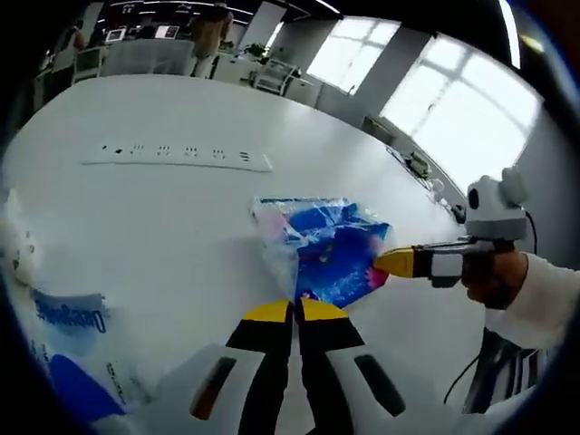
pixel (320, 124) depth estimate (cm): 64.6
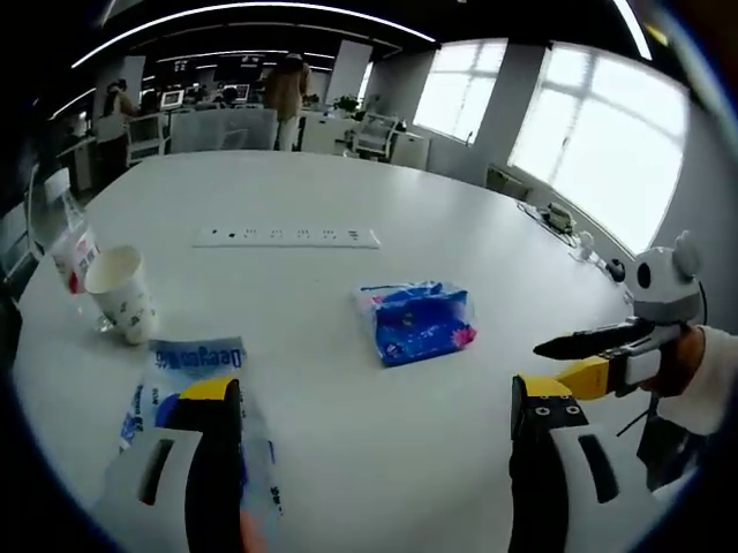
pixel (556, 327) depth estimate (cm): 35.2
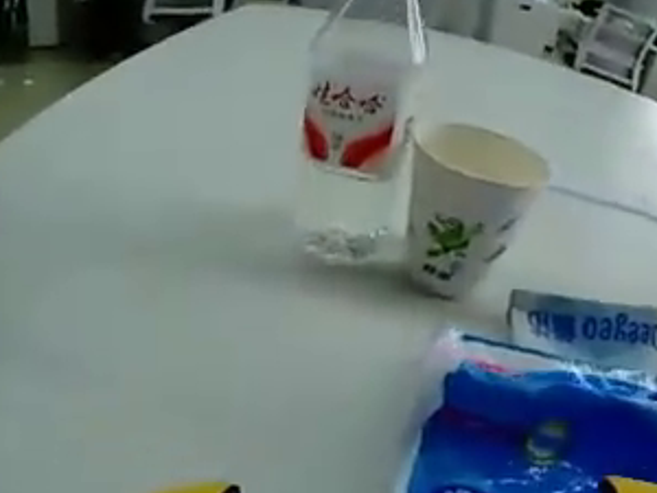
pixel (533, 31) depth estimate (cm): 264.7
